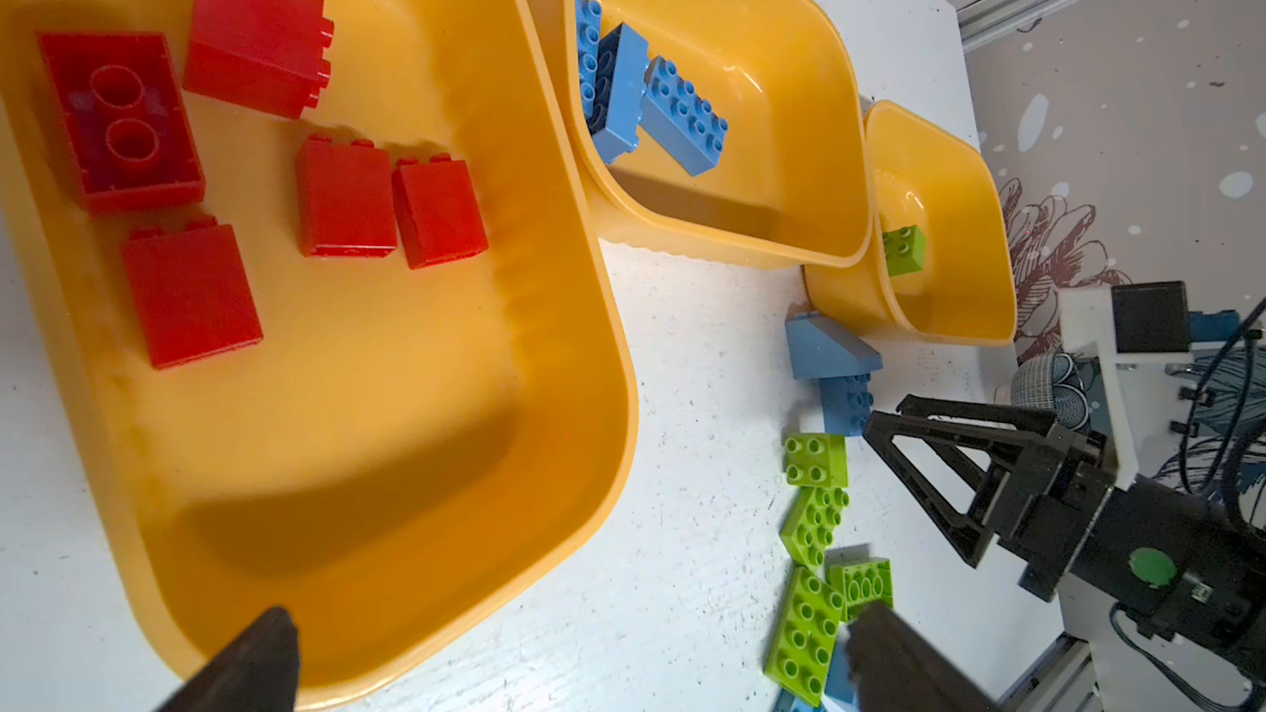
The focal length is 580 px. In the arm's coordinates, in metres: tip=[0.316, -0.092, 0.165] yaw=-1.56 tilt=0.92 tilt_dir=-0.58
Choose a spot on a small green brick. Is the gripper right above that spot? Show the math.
Small green brick: at (802, 644)
Where the gripper would land: (319, 541)
Gap right in the picture ≈ 0.275 m
Gap up in the picture ≈ -0.072 m
Picture right, in the arm's axes = (cos(yaw), sin(yaw)) = (cos(-1.56), sin(-1.56)) = (0.011, -1.000)
Picture up, in the arm's axes = (-sin(yaw), cos(yaw)) = (1.000, 0.011)
Move = gap right * picture right + gap up * picture up = 0.275 * (0.011, -1.000) + (-0.072) * (1.000, 0.011) = (-0.069, -0.276) m
Goal = tip + move = (0.316, -0.092) + (-0.069, -0.276) = (0.247, -0.368) m
Distance to move = sqrt((-0.069)^2 + (-0.276)^2) = 0.284 m
Lined up (within 0.02 m)? 0.284 >= 0.02, so no
